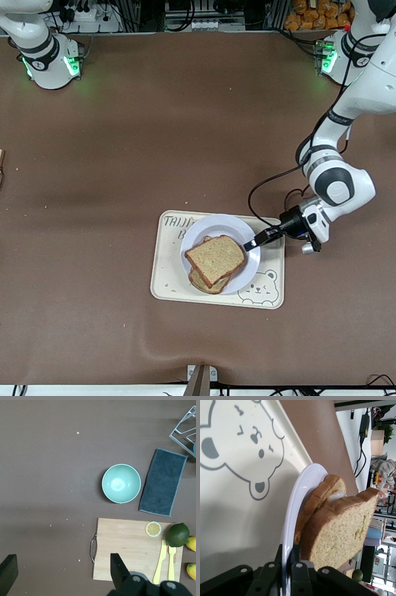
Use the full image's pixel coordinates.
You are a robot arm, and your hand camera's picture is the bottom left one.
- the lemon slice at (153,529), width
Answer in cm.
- 5.9cm
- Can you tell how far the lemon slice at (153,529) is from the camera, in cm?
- 57.6cm
